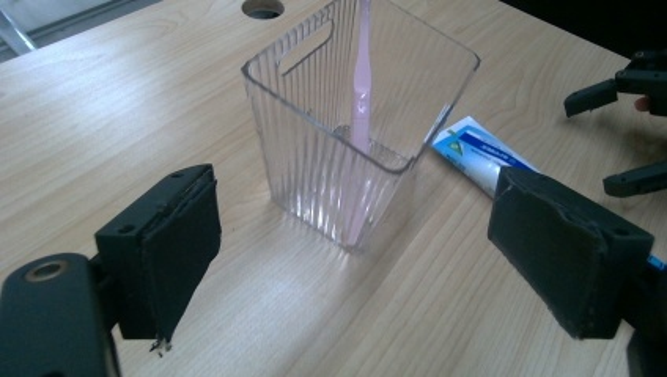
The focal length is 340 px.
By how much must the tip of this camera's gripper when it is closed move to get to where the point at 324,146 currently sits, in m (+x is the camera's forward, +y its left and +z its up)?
(0.052, 0.009, 0.015)

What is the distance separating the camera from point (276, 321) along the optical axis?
8.24 inches

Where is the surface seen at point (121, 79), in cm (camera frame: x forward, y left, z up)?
(31.1, 19.4, 10.1)

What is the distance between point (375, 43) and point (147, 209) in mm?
200

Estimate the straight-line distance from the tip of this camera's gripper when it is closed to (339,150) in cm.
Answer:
4.8

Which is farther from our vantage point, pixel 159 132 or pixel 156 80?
pixel 156 80

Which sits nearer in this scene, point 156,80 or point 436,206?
point 436,206

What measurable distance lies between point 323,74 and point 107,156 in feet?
0.59

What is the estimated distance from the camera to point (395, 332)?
8.36 inches

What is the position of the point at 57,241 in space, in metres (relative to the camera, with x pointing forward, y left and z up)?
(0.223, 0.182, -0.035)

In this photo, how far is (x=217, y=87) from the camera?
31.6 centimetres

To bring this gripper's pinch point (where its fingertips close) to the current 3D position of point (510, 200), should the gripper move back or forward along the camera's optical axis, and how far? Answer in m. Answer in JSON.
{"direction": "back", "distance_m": 0.017}

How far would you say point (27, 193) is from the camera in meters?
0.24

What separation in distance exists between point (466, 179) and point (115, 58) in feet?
1.12

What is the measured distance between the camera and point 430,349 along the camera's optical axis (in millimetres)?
209

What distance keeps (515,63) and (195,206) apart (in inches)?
15.99

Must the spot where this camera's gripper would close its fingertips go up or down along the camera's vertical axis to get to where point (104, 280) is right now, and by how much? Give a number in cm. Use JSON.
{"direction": "down", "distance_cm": 2.3}

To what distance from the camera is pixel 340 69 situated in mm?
243

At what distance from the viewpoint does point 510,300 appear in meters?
0.23

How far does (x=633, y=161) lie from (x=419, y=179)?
0.21 m

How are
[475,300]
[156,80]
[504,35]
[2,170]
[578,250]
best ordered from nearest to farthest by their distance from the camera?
[578,250]
[475,300]
[2,170]
[156,80]
[504,35]

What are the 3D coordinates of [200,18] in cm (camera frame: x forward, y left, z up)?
(37.3, 14.6, 18.8)

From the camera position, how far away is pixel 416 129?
0.26 m

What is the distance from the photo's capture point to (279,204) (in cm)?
24.9

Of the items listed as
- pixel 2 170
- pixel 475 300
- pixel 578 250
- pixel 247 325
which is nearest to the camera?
pixel 578 250

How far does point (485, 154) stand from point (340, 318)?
0.559ft

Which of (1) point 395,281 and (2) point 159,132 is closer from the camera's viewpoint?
(1) point 395,281
